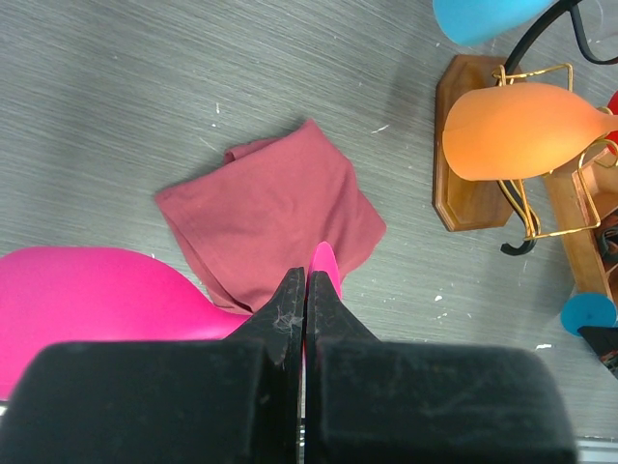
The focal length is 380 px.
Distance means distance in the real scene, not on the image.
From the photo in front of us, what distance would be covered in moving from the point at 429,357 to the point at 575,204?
0.580 metres

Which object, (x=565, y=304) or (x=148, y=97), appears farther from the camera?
(x=565, y=304)

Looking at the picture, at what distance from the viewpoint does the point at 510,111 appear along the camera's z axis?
28.6cm

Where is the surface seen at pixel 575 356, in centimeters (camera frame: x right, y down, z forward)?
(44.8, 20.5, 62.7)

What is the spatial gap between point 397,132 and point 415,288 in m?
0.202

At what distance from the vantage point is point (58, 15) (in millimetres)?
329

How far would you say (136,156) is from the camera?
0.368 m

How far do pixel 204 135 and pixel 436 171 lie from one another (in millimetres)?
278

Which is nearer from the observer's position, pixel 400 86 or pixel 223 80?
pixel 223 80

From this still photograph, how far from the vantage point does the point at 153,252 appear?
38.9 centimetres

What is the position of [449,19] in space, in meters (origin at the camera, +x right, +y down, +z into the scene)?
(0.123, -0.187, 0.328)

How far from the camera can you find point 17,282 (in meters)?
0.164

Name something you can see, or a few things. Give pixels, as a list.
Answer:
- pink wine glass (86,300)

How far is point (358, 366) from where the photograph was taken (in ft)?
0.110

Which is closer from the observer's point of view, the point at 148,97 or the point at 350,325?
the point at 350,325

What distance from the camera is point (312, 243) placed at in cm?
42.1

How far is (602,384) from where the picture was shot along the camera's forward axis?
66.2 cm

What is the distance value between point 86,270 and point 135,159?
227mm
